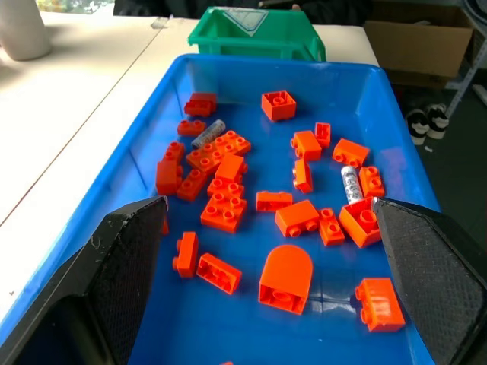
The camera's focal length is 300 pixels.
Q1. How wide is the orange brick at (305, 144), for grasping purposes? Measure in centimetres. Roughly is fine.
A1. 2

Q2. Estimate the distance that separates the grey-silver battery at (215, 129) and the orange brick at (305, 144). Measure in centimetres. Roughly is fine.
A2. 9

